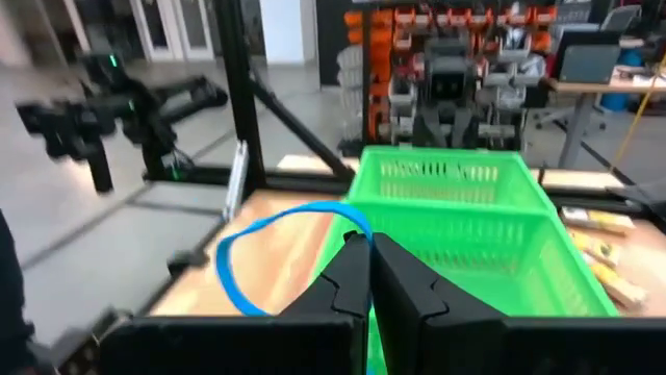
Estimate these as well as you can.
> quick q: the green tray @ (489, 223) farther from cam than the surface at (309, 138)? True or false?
False
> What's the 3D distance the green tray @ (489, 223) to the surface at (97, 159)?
25.2 in
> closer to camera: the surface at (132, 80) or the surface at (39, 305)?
It's the surface at (132, 80).
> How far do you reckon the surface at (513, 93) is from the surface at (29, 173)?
Just about 146.9 in.
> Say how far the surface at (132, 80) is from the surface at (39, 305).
Looks like 60.3 in.
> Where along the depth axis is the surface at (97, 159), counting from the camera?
It's roughly 23.2 in from the lens.
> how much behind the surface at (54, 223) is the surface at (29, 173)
Depth difference is 26.5 in.
